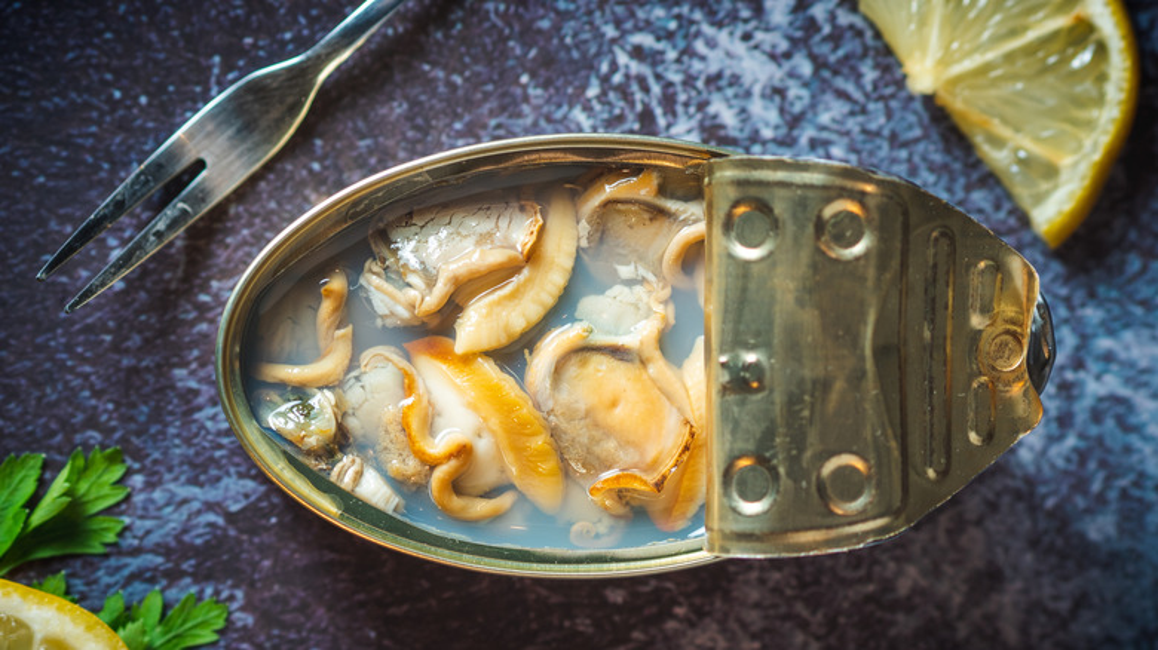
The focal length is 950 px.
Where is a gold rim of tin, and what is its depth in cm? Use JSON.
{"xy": [336, 223], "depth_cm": 12.7}
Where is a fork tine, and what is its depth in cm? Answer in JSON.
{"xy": [126, 198], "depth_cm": 13.9}
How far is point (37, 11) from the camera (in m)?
0.147
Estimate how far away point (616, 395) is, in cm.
13.0
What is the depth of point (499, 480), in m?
0.132
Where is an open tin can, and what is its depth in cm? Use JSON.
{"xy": [787, 355], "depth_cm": 11.3}
